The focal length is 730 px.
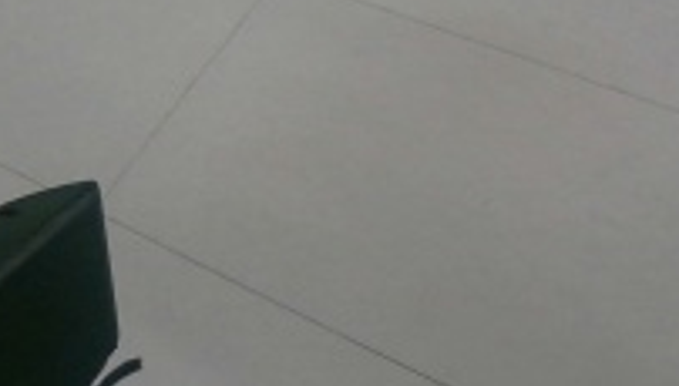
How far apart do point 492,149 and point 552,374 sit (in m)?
0.061

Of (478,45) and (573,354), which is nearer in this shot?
(573,354)

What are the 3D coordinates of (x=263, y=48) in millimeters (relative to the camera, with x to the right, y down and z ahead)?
(-22, -43, 218)

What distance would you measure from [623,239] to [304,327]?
3.19 inches

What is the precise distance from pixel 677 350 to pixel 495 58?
0.093 metres

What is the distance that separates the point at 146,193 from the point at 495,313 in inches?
3.81

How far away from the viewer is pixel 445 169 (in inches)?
7.53

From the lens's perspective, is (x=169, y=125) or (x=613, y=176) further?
(x=169, y=125)

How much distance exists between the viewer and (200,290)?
0.184 m

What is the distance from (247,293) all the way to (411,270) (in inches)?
1.60

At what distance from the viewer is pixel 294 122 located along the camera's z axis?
20.4 cm

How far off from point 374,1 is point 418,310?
0.325ft

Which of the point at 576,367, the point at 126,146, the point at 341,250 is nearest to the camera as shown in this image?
the point at 576,367

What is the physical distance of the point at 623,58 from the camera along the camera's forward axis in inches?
7.93

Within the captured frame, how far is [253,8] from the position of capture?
226mm

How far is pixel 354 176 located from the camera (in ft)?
0.636

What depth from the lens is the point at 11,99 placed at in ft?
0.721

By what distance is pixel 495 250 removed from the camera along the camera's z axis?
17.9 cm

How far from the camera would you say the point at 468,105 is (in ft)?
0.656

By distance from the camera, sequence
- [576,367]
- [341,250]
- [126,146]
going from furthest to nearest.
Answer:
[126,146], [341,250], [576,367]

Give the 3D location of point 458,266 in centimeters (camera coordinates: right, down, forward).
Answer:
(3.0, 1.8, 17.8)

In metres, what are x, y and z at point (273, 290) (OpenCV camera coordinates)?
(-0.016, 0.024, 0.182)

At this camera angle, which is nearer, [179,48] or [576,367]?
[576,367]
